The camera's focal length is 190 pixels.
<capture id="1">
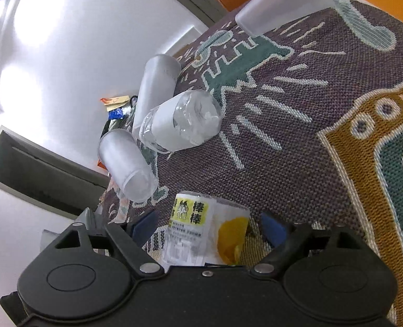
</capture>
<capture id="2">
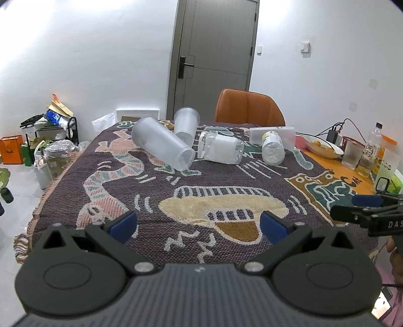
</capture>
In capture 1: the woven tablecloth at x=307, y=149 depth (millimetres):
144
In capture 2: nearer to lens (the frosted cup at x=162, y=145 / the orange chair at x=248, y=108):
frosted cup
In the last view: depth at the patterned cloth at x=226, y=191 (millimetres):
345
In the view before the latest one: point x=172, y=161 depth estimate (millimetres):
287
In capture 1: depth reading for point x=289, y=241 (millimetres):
72
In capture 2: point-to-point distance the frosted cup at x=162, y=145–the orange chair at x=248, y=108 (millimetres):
850
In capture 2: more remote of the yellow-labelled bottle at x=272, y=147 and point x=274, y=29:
point x=274, y=29
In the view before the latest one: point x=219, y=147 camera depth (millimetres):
226
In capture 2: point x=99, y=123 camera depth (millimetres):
1571
